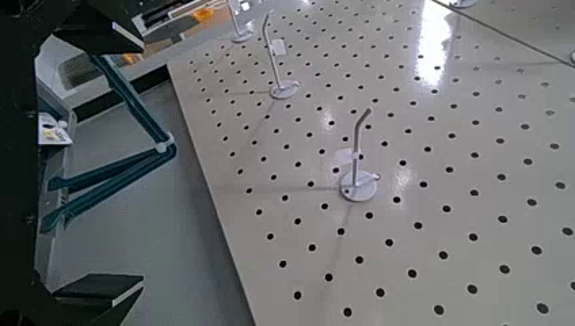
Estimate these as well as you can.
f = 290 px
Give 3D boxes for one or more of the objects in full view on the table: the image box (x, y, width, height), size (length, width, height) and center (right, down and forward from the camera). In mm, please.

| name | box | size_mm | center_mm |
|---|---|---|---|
| metal hook stand | [340, 109, 41, 93] | [31, 31, 89] | [58, -2, 244] |

